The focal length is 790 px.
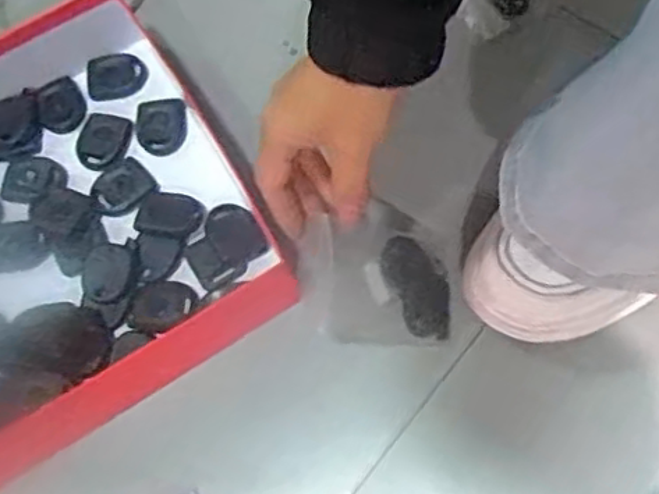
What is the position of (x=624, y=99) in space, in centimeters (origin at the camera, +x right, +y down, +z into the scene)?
(12.1, -6.0, 31.2)

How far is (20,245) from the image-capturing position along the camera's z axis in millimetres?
506

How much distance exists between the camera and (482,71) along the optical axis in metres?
0.520

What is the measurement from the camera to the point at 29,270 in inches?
19.69

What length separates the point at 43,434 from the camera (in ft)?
1.433

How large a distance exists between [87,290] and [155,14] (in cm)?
20.0

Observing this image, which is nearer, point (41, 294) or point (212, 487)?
point (212, 487)

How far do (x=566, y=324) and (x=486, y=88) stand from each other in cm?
18.1

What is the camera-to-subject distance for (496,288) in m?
0.412

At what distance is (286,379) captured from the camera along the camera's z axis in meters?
0.459

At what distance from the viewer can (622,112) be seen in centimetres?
31.3

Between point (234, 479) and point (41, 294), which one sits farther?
point (41, 294)

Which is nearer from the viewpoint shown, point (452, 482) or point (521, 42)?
point (452, 482)

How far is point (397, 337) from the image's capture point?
457 mm

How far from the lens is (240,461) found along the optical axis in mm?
449

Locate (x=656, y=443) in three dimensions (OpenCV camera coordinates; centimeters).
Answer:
(18.0, 10.8, 42.5)

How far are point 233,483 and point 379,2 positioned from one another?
27.0 centimetres

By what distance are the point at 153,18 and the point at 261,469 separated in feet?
1.009

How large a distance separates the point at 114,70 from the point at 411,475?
0.328m

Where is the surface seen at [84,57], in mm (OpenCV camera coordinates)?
(-162, -127, 539)

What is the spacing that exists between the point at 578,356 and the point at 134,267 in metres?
0.269
